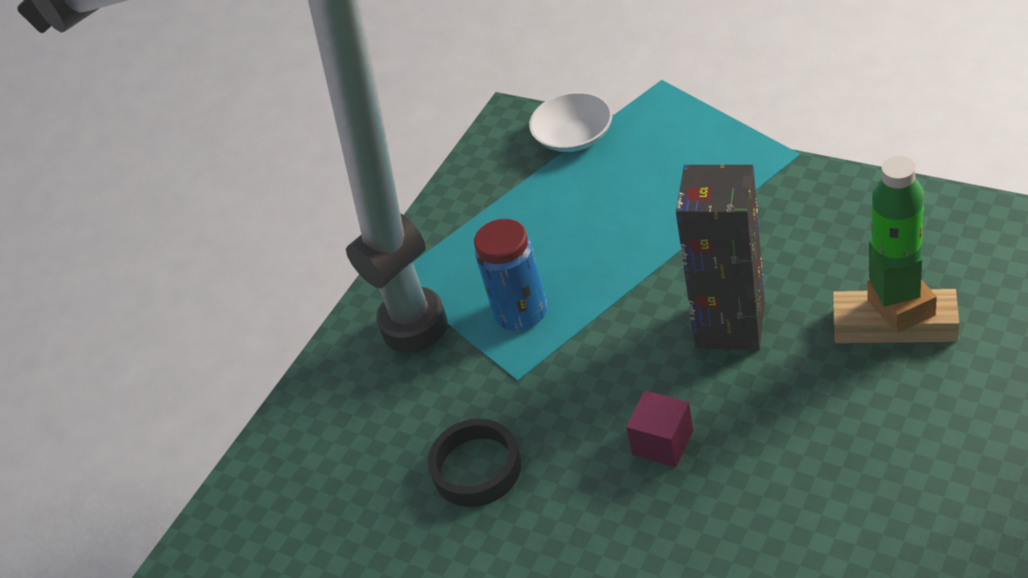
**Tell me the distance between the bottle at pixel (897, 214) and the block at pixel (660, 429).
(A) 30 cm
(B) 17 cm
(C) 5 cm
(D) 9 cm**
A

**How far is the bottle at pixel (897, 214) from where the picture was taken?
(A) 13 cm
(B) 58 cm
(C) 27 cm
(D) 125 cm**
D

**what is distance of the box at pixel (721, 255) to the camera
(A) 195 cm
(B) 131 cm
(C) 289 cm**
B

**Work out how far point (874, 242) is from the camera's viewpoint.
(A) 71 cm
(B) 38 cm
(C) 130 cm**
C

**I want to know how far point (903, 311) is from the box at pixel (721, 255).
(A) 13 cm
(B) 19 cm
(C) 29 cm**
B

**Give me the depth of the block at pixel (660, 429).
(A) 131 cm
(B) 953 cm
(C) 492 cm
(D) 254 cm**
A

